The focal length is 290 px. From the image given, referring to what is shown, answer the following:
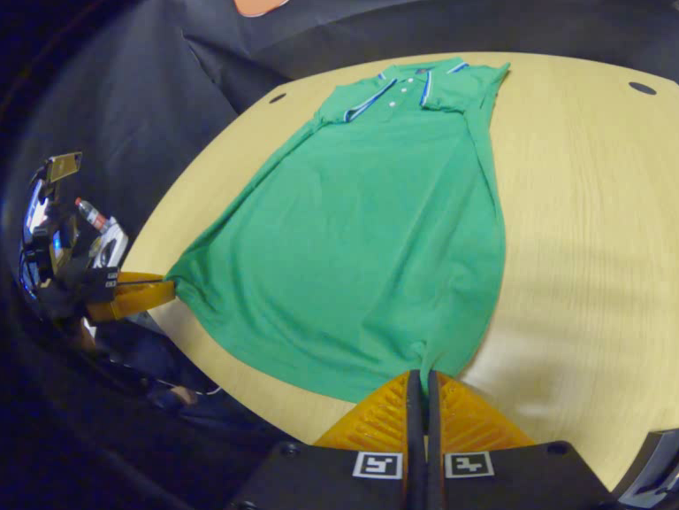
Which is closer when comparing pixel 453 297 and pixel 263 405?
pixel 453 297

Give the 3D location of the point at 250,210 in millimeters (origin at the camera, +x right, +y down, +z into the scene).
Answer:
(-118, -63, 351)

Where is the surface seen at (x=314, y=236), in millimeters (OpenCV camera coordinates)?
(-25, -19, 271)

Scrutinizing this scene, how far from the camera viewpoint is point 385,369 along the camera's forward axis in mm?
168

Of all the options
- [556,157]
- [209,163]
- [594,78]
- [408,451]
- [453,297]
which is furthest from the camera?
[209,163]

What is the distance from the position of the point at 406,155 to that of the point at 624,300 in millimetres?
262

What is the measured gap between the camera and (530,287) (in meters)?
0.156

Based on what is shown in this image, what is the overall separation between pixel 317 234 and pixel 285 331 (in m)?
0.107

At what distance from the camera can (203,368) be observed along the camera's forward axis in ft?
0.825

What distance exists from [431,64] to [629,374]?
62.8cm

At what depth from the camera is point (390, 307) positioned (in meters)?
0.194

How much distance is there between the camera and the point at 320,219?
0.282 m

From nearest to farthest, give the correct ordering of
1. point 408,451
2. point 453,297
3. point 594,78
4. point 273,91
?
point 408,451
point 453,297
point 594,78
point 273,91

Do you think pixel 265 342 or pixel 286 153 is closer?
pixel 265 342

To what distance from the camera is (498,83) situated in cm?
30.4

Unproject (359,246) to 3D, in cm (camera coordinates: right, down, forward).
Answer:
(1.7, -0.8, 24.0)

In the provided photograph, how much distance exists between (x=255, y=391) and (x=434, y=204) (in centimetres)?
24.1

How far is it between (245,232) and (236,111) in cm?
93.2

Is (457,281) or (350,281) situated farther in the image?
(350,281)

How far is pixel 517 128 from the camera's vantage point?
0.792ft

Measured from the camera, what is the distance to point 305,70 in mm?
695

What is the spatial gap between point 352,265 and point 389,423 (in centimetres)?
15.6

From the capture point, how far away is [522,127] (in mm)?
239
